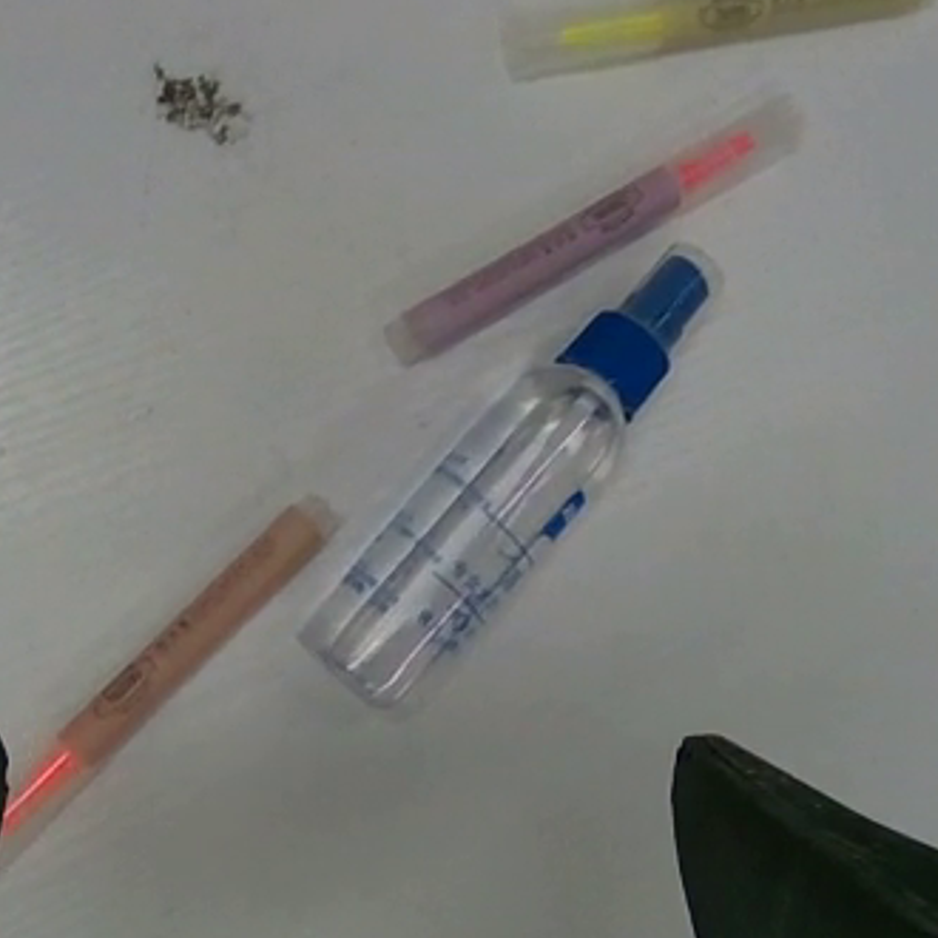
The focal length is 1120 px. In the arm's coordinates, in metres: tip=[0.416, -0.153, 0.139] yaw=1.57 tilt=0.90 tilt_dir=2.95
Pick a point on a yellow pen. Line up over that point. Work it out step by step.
Yellow pen: at (569, 41)
Where the gripper would land: (235, 693)
Error right in the picture ≈ 0.080 m
Error up in the picture ≈ 0.158 m
Picture right, in the arm's axes = (cos(yaw), sin(yaw)) = (cos(1.57), sin(1.57)) = (0.001, 1.000)
Picture up, in the arm's axes = (-sin(yaw), cos(yaw)) = (-1.000, 0.001)
Move = error right × picture right + error up × picture up = 0.080 × (0.001, 1.000) + 0.158 × (-1.000, 0.001) = (-0.158, 0.080) m
New position = tip + move = (0.416, -0.153) + (-0.158, 0.080) = (0.258, -0.073) m
Length of the move = √((-0.158)² + 0.080²) = 0.177 m
Lined up before the move (within 0.02 m)? 0.177 ≥ 0.02, so no
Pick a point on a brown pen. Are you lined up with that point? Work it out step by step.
Brown pen: at (299, 530)
Where the gripper would land: (235, 693)
Error right in the picture ≈ 0.014 m
Error up in the picture ≈ 0.038 m
Picture right, in the arm's axes = (cos(yaw), sin(yaw)) = (cos(1.57), sin(1.57)) = (0.001, 1.000)
Picture up, in the arm's axes = (-sin(yaw), cos(yaw)) = (-1.000, 0.001)
Move = error right × picture right + error up × picture up = 0.014 × (0.001, 1.000) + 0.038 × (-1.000, 0.001) = (-0.038, 0.014) m
New position = tip + move = (0.416, -0.153) + (-0.038, 0.014) = (0.378, -0.139) m
Length of the move = √((-0.038)² + 0.014²) = 0.040 m
Lined up (within 0.02 m)? 0.040 ≥ 0.02, so no
